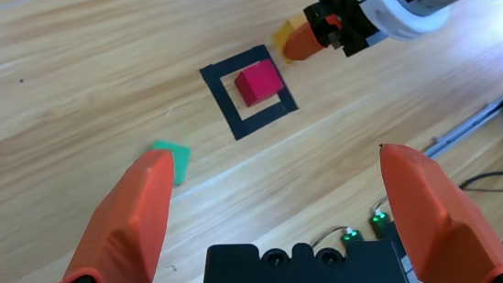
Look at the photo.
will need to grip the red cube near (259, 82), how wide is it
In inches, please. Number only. 2.0
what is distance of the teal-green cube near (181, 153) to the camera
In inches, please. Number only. 15.6
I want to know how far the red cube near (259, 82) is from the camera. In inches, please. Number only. 17.4
